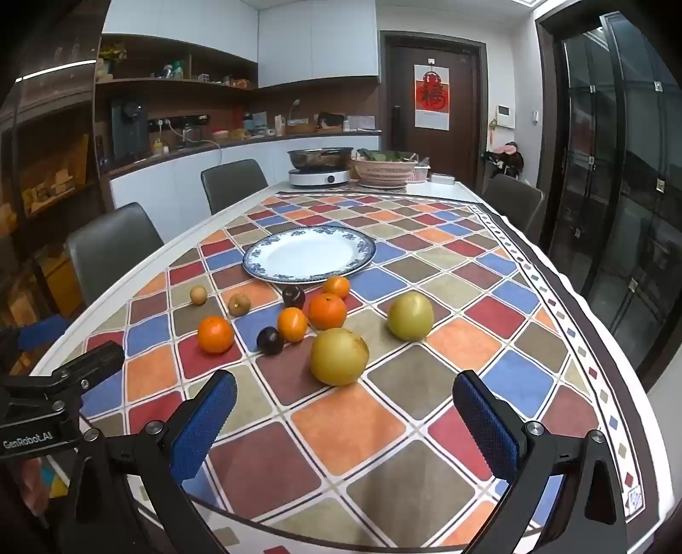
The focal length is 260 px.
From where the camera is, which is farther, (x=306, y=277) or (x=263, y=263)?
(x=263, y=263)

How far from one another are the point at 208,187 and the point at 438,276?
95.1 cm

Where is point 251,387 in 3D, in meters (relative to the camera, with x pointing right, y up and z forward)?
(-0.084, -0.085, 0.217)

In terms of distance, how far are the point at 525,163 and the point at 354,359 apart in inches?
90.90

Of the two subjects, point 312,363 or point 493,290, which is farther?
point 493,290

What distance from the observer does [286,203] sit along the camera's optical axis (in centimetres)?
75.4

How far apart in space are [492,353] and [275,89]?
249.9 cm

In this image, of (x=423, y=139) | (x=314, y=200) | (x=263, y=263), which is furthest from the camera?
(x=423, y=139)

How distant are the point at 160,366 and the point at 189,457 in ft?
0.749

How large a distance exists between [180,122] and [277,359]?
75.33 inches

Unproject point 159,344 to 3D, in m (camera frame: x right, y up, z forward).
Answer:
(-0.224, -0.062, 0.256)

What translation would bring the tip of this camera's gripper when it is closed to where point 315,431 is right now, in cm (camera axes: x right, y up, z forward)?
(-2.4, -7.0, 5.3)

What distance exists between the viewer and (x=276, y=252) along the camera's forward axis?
442mm

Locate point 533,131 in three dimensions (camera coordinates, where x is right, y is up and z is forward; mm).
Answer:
(1467, 1264, 1355)

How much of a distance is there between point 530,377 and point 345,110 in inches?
94.98

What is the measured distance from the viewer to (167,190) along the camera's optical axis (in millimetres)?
976

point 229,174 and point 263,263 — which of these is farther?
point 229,174

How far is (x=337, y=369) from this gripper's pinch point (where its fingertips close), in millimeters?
73

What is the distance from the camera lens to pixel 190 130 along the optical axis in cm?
131.1

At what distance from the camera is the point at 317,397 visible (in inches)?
8.25

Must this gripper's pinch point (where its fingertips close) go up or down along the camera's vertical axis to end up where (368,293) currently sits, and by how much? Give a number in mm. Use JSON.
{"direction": "up", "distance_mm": 37}

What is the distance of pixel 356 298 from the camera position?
32.9 centimetres

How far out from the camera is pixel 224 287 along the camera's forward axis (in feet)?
1.186

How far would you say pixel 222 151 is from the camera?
4.269 feet

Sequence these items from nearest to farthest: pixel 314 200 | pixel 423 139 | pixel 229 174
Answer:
pixel 314 200 < pixel 229 174 < pixel 423 139

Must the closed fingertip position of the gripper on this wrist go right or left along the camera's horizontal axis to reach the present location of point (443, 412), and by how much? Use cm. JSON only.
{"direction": "right", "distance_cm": 8.0}

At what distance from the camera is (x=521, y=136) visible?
1.564 meters
